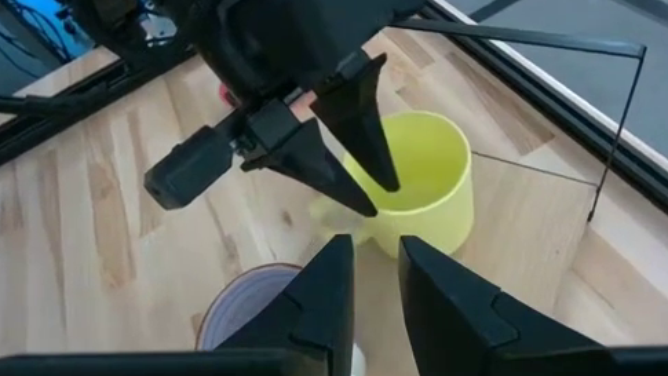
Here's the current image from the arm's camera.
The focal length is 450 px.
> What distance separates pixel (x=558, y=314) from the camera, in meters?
0.336
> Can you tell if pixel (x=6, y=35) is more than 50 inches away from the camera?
yes
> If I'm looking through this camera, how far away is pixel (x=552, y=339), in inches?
2.4
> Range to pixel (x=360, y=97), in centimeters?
24.5
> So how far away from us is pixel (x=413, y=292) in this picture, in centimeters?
9.4
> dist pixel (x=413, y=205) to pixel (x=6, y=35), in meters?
1.811
